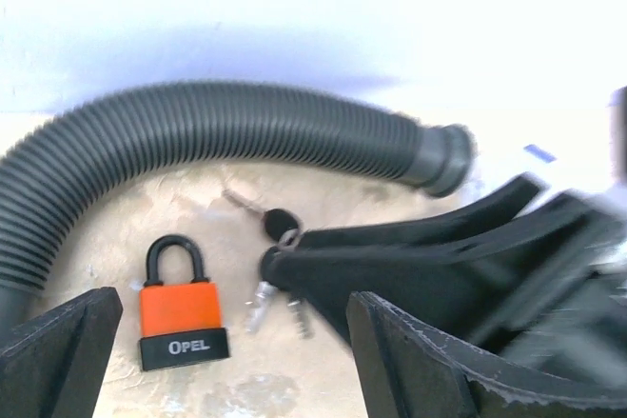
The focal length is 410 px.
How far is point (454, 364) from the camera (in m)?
0.08
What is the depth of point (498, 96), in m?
0.37
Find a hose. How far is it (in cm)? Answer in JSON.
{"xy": [150, 128], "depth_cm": 21.3}
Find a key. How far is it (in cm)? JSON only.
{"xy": [279, 221], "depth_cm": 26.2}
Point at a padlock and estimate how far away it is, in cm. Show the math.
Pixel: (184, 340)
Edges: (167, 235), (186, 365)
Span in pixels = sqrt((186 - 167)^2 + (365 - 235)^2) = 131 px
Physical span: about 7.2 cm
Distance from the camera = focal length * physical span / span in pixels = 410 * 7.2 / 131 = 22.5 cm
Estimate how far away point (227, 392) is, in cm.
22.9
